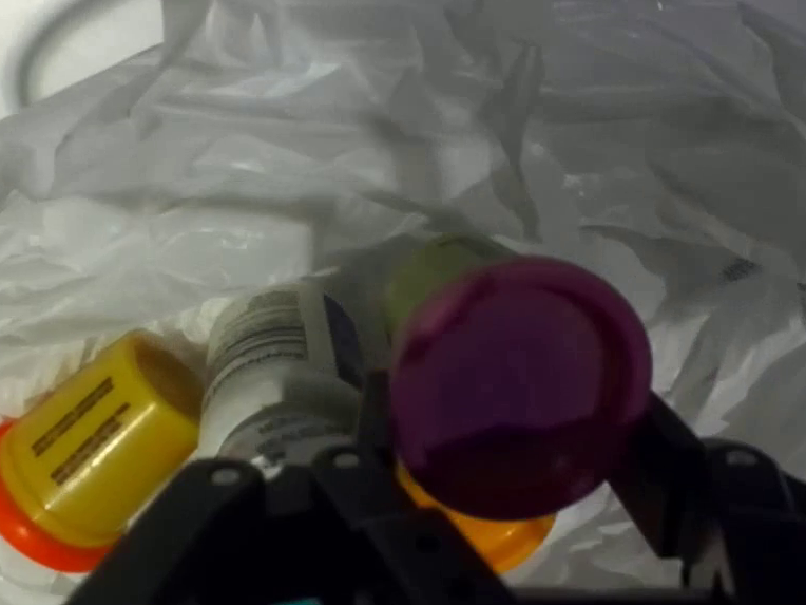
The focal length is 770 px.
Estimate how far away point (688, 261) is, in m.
0.246
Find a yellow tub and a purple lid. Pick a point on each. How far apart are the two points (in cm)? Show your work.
Yellow tub: at (100, 447), depth: about 21.1 cm
Purple lid: at (521, 389), depth: about 15.1 cm
Difference in the image plane: about 10.5 cm
Depth difference = 21.1 - 15.1 = 6.0 cm
Straight-line distance = sqrt(difference in the image plane^2 + depth difference^2) = sqrt(10.5^2 + 6.0^2) = 12.1 cm
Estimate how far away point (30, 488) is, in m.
0.211
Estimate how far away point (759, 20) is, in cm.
20.7
